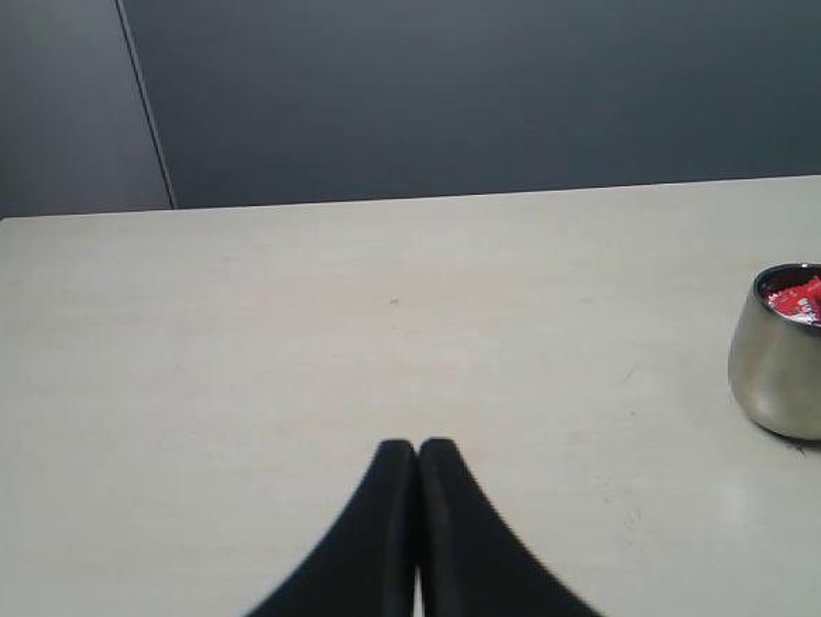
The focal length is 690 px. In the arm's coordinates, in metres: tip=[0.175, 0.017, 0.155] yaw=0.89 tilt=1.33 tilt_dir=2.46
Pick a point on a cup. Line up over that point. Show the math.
Cup: pixel (792, 370)
Where the gripper would land: below the image
Error right in the image: about 0.198 m
Error up in the image: about 0.207 m
Image right, in the arm's axes = (cos(yaw), sin(yaw)) = (cos(0.89), sin(0.89)) = (0.629, 0.777)
Image up, in the arm's axes = (-sin(yaw), cos(yaw)) = (-0.777, 0.629)
Move = error right * image right + error up * image up = 0.198 * (0.629, 0.777) + 0.207 * (-0.777, 0.629) = (-0.036, 0.284) m
Target = tip + move = (0.175, 0.017) + (-0.036, 0.284) = (0.139, 0.301) m
Length of the move = sqrt((-0.036)^2 + 0.284^2) = 0.286 m
Lined up before the move (within 0.02 m)? 0.286 >= 0.02, so no
